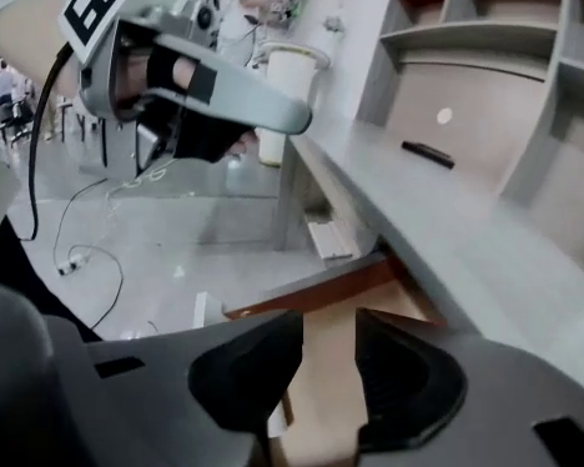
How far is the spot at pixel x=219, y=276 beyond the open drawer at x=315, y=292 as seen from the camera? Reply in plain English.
The depth gap between the open drawer at x=315, y=292 and the farther spot at pixel x=219, y=276 is 67.9 cm.

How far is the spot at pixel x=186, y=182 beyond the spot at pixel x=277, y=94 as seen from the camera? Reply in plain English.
The depth gap between the spot at pixel x=277, y=94 and the farther spot at pixel x=186, y=182 is 82.5 cm.

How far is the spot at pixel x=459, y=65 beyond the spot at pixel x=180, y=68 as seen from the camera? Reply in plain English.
The depth gap between the spot at pixel x=180, y=68 and the farther spot at pixel x=459, y=65 is 19.8 cm.

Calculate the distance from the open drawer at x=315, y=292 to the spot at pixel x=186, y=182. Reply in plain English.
A string stretched from the open drawer at x=315, y=292 to the spot at pixel x=186, y=182 would measure 97.8 cm.

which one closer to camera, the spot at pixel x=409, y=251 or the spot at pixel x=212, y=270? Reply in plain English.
From the camera's viewpoint, the closer of the spot at pixel x=409, y=251 and the spot at pixel x=212, y=270 is the spot at pixel x=409, y=251.

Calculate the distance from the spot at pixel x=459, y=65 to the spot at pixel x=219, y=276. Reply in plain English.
The spot at pixel x=459, y=65 and the spot at pixel x=219, y=276 sit about 120.2 cm from each other.

